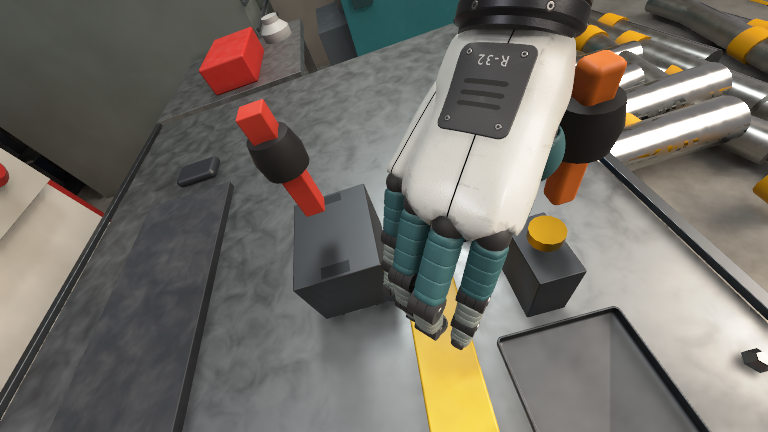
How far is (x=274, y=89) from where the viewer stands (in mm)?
1214

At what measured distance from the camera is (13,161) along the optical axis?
1.340 m

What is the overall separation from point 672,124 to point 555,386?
1533 millimetres

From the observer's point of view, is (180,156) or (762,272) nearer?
(180,156)

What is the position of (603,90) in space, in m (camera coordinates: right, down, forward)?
(0.157, -0.090, 0.209)

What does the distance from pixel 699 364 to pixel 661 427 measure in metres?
0.101

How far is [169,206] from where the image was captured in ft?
2.782

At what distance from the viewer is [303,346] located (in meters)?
0.521

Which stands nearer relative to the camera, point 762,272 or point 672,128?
point 762,272

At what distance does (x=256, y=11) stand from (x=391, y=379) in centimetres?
256.2

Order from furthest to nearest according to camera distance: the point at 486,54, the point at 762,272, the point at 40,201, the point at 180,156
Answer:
the point at 40,201 > the point at 762,272 > the point at 180,156 > the point at 486,54

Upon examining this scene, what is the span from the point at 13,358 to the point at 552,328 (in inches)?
79.08

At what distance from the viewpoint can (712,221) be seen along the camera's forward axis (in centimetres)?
129.0

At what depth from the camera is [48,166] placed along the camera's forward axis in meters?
2.910

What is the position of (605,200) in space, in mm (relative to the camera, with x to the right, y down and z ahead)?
(414, -29, 548)

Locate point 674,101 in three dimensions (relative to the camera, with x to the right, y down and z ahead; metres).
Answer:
(1.440, -0.568, 1.451)

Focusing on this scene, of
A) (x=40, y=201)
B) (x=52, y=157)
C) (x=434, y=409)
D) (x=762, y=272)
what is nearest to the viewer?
(x=434, y=409)

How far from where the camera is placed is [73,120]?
216.2 cm

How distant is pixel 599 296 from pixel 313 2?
11.297 feet

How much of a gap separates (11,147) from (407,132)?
426.9 centimetres

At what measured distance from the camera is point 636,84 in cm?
161.1

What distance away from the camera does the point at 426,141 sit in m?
0.145

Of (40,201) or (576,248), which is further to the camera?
(40,201)
